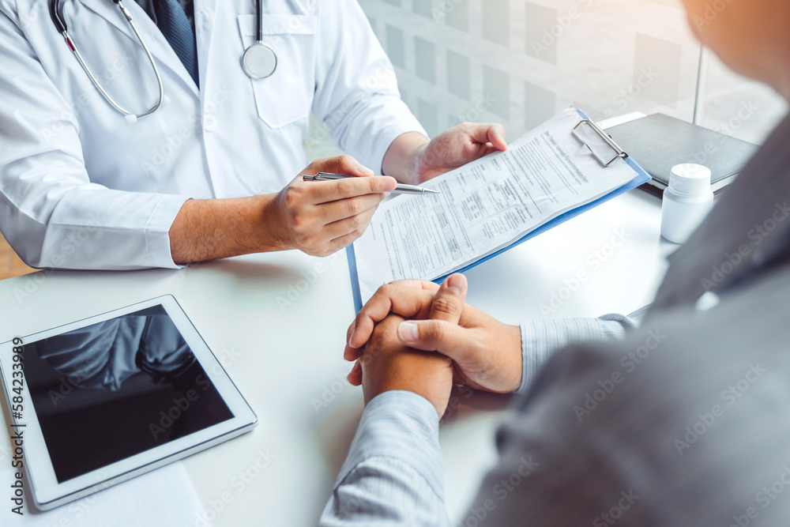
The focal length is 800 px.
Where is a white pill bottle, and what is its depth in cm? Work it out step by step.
Pixel: (686, 201)
Opposite edges: (673, 242), (697, 164)
Size in the image = √((697 - 673)² + (242 - 164)²) = 82 px
Real size ≈ 7.8 cm
Distance = focal length × real size / size in the image = 800 × 7.8 / 82 = 76.1 cm
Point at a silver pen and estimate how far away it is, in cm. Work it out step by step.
Pixel: (398, 188)
Opposite edges: (305, 175), (441, 193)
Size in the image = √((441 - 305)² + (193 - 175)²) = 137 px
Real size ≈ 13.5 cm
Distance = focal length × real size / size in the image = 800 × 13.5 / 137 = 78.8 cm
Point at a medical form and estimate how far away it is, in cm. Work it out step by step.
Pixel: (484, 205)
Opposite edges: (356, 265), (619, 158)
Size in the image = √((619 - 356)² + (265 - 158)²) = 284 px
Real size ≈ 27.5 cm
Distance = focal length × real size / size in the image = 800 × 27.5 / 284 = 77.5 cm
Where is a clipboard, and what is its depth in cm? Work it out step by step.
Pixel: (597, 150)
Opposite edges: (355, 297), (628, 155)
Size in the image = √((628 - 355)² + (297 - 155)²) = 308 px
Real size ≈ 29.4 cm
Distance = focal length × real size / size in the image = 800 × 29.4 / 308 = 76.4 cm
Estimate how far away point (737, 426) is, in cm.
40.3
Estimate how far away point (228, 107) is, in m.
0.973
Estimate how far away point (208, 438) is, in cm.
60.8
